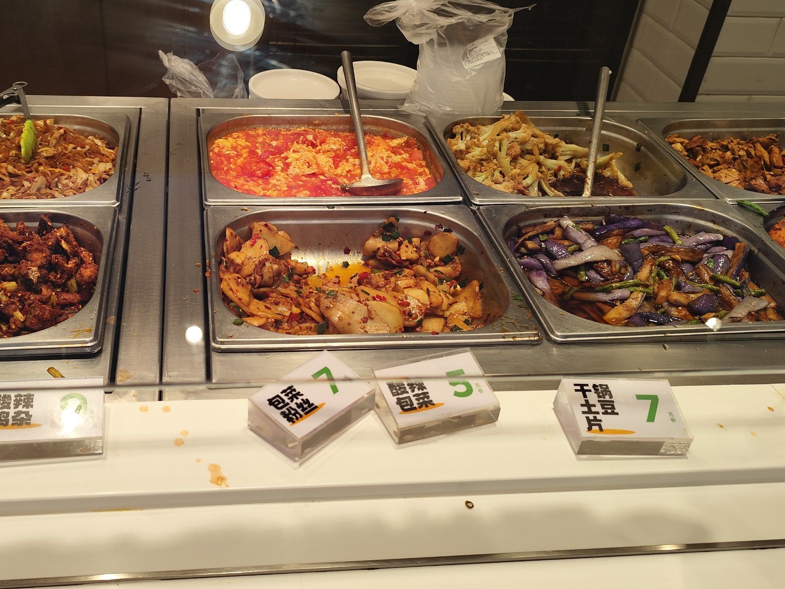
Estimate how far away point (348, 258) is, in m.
0.845
